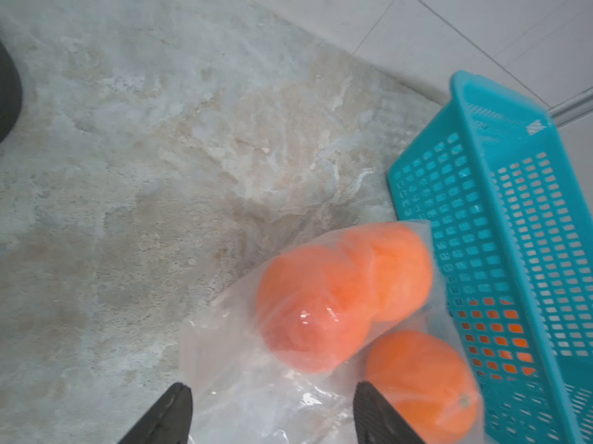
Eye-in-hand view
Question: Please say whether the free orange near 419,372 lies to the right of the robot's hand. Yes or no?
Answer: yes

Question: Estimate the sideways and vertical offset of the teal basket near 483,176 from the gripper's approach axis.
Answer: right by 16.9 centimeters, up by 3.6 centimeters

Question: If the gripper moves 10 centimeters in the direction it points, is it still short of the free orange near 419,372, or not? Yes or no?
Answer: no

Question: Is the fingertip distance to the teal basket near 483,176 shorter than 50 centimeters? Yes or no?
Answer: yes

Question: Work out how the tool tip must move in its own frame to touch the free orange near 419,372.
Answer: right by 10.1 centimeters, down by 7.3 centimeters, forward by 6.1 centimeters

